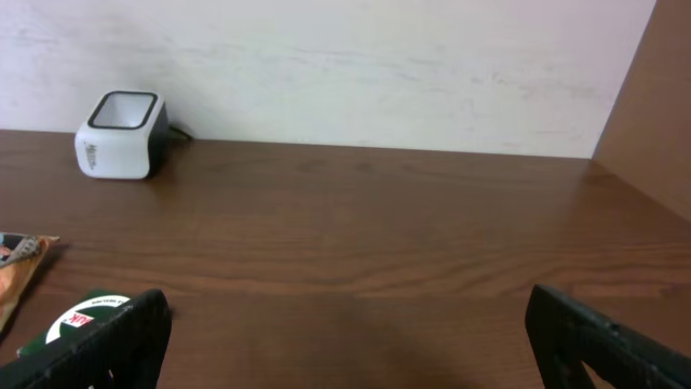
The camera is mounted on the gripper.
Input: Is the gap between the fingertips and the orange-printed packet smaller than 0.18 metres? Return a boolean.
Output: False
